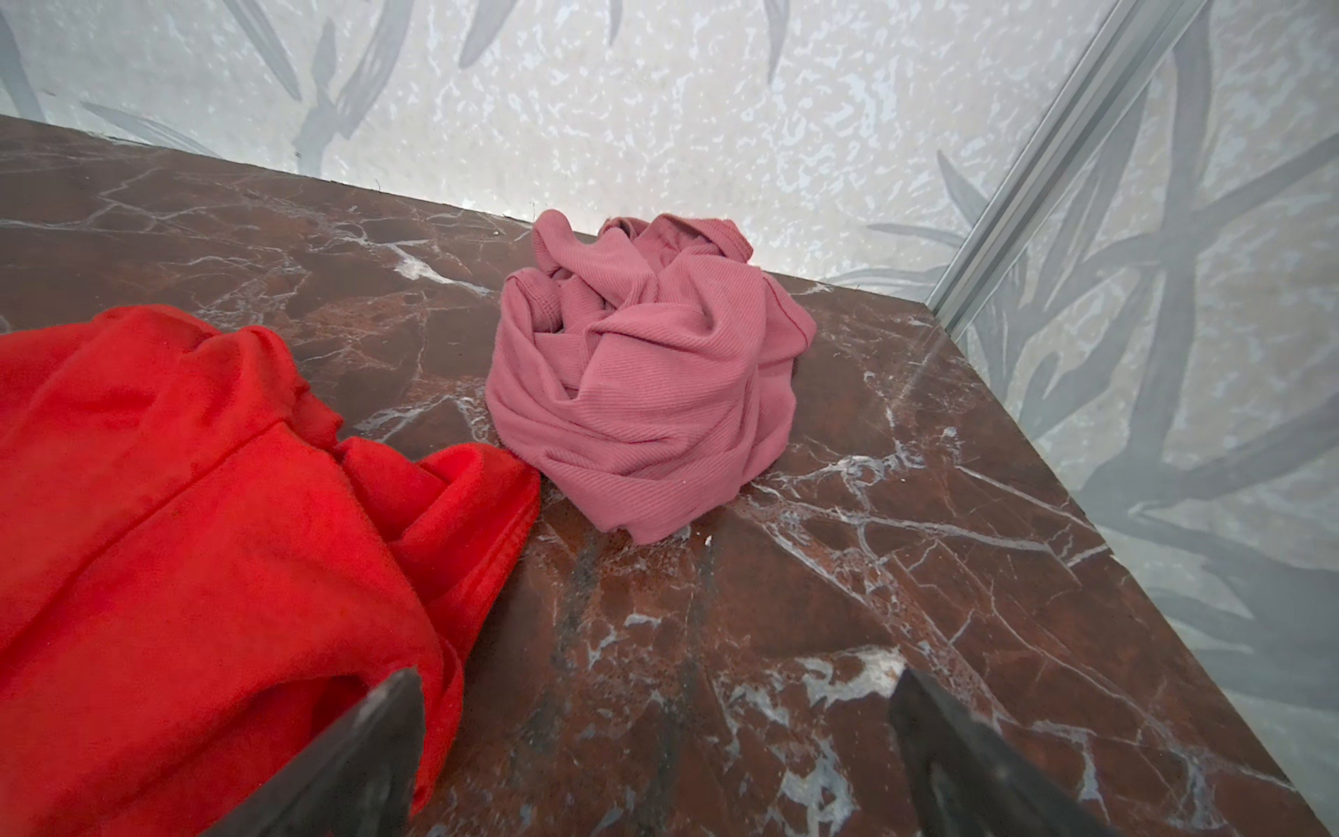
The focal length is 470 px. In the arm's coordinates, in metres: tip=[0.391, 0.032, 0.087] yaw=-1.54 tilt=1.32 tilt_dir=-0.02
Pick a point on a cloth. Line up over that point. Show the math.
Cloth: pixel (653, 338)
Spot straight below the gripper: (599, 796)
Offset right in the picture ≈ 0.005 m
Offset up in the picture ≈ 0.146 m
Picture right, in the arm's axes = (cos(yaw), sin(yaw)) = (cos(-1.54), sin(-1.54)) = (0.031, -1.000)
Picture up, in the arm's axes = (-sin(yaw), cos(yaw)) = (1.000, 0.031)
Move = offset right × picture right + offset up × picture up = 0.005 × (0.031, -1.000) + 0.146 × (1.000, 0.031) = (0.146, 0.000) m
New position = tip + move = (0.391, 0.032) + (0.146, 0.000) = (0.537, 0.032) m
Length of the move = √(0.146² + 0.000²) = 0.146 m
Lined up to begin with (within 0.02 m)? 0.146 ≥ 0.02, so no
